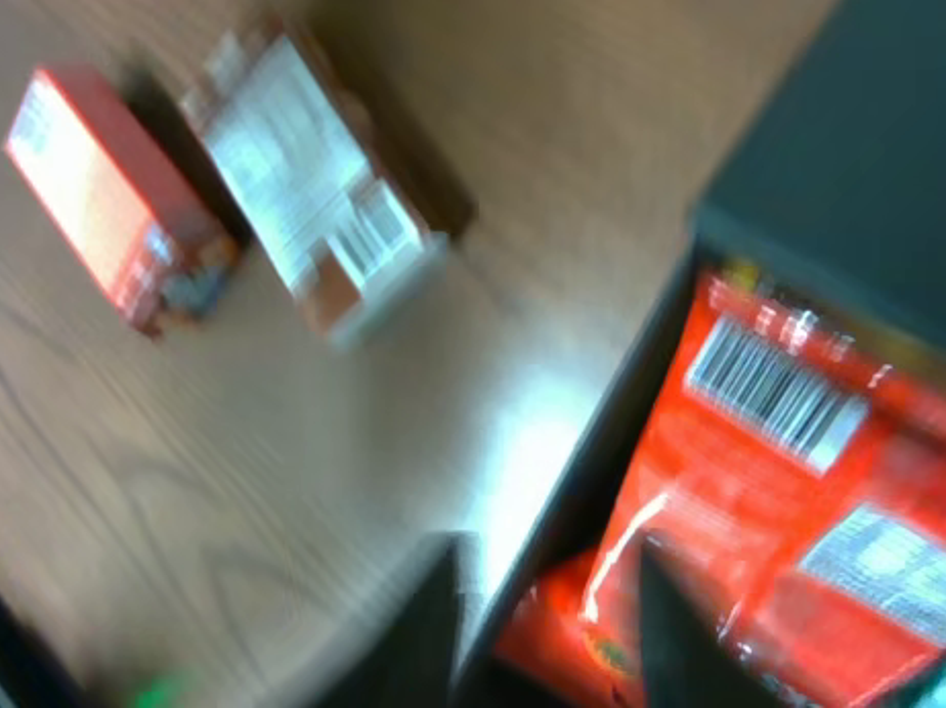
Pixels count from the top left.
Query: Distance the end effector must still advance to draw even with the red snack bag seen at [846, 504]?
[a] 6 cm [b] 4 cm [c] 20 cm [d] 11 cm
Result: a
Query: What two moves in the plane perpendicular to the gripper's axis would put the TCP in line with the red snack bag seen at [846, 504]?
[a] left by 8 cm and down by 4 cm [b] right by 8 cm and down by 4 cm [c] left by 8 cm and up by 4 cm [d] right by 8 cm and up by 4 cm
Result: b
